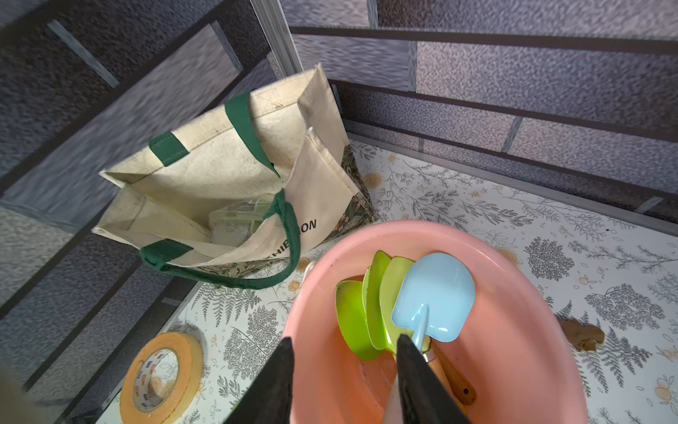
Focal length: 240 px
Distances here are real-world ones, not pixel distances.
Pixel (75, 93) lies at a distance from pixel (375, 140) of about 479mm.
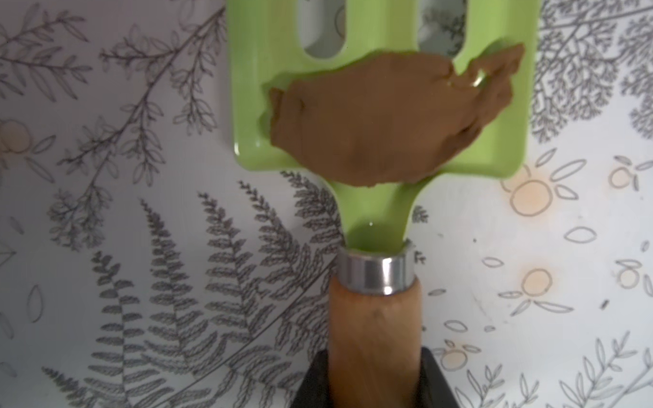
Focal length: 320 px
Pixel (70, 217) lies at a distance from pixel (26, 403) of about 67mm.
